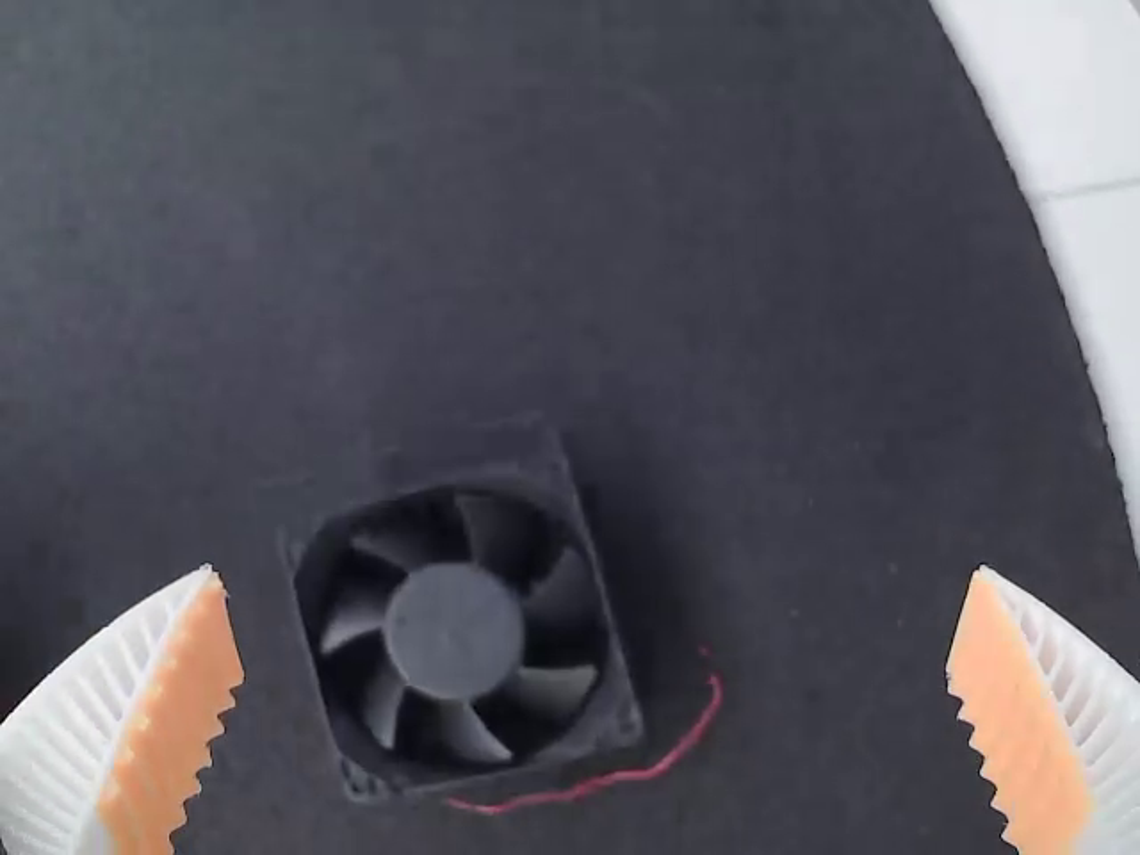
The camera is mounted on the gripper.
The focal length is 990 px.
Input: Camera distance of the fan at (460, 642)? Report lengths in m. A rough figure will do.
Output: Maybe 0.29 metres.
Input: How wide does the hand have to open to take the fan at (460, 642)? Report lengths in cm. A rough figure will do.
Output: I'd say 9 centimetres.
